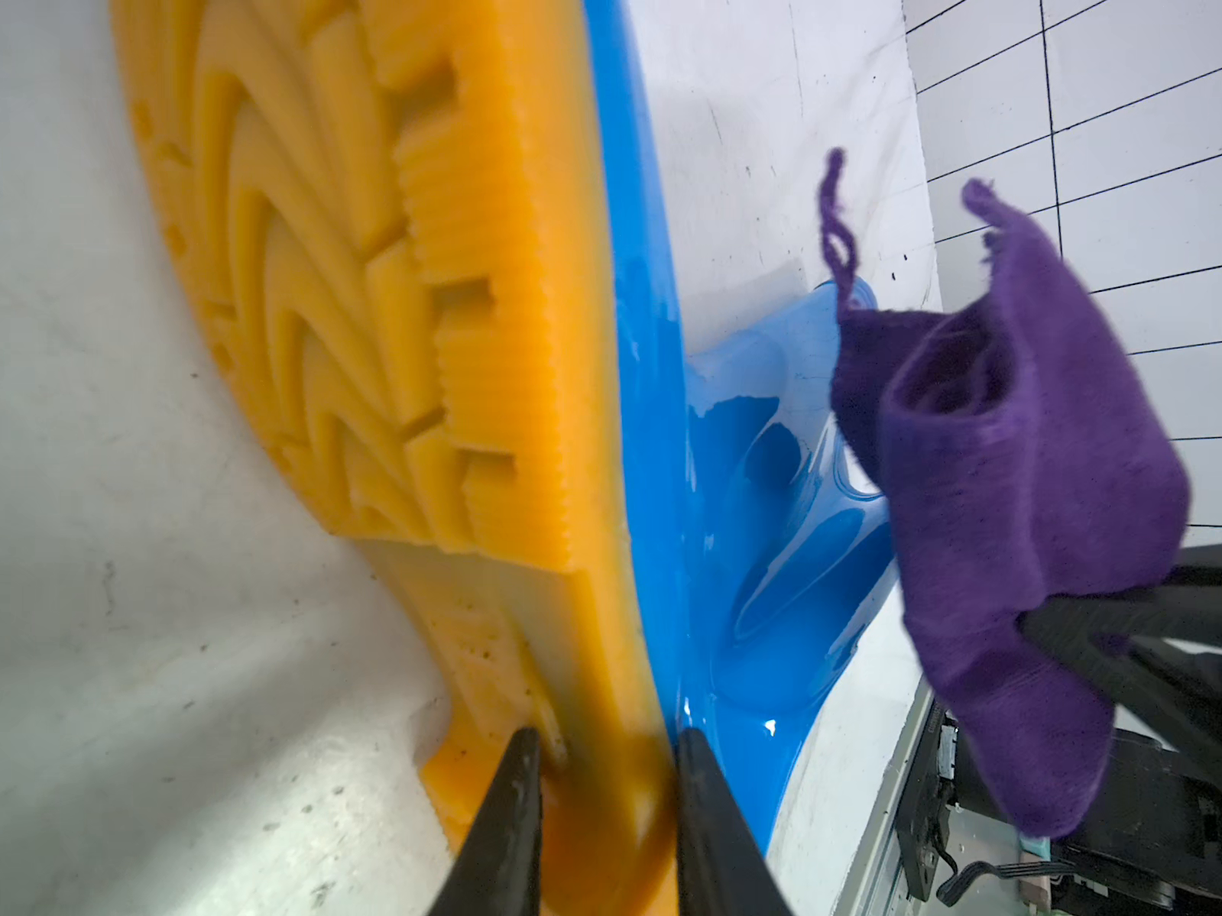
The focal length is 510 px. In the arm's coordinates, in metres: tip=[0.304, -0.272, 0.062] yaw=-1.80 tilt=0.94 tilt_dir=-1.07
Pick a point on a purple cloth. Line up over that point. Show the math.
Purple cloth: at (1014, 475)
Spot straight below the gripper: (457, 689)
Error right in the image ≈ 0.080 m
Error up in the image ≈ 0.047 m
Image right, in the arm's axes = (cos(yaw), sin(yaw)) = (cos(-1.80), sin(-1.80)) = (-0.227, -0.974)
Image up, in the arm's axes = (-sin(yaw), cos(yaw)) = (0.974, -0.227)
Move = error right × image right + error up × image up = 0.080 × (-0.227, -0.974) + 0.047 × (0.974, -0.227) = (0.028, -0.089) m
Target = tip + move = (0.304, -0.272) + (0.028, -0.089) = (0.332, -0.361) m
Distance to move = √(0.028² + (-0.089)²) = 0.093 m
Lined up already (within 0.02 m)? 0.093 ≥ 0.02, so no
